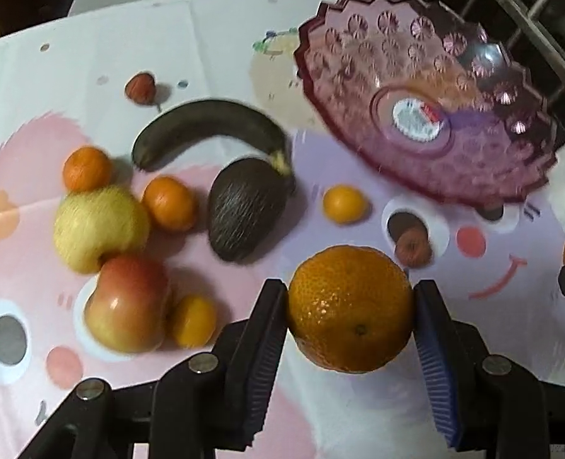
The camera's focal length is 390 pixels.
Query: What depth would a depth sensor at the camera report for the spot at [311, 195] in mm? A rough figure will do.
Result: 329
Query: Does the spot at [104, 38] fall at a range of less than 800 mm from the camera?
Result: yes
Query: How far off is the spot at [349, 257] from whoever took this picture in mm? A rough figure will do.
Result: 111
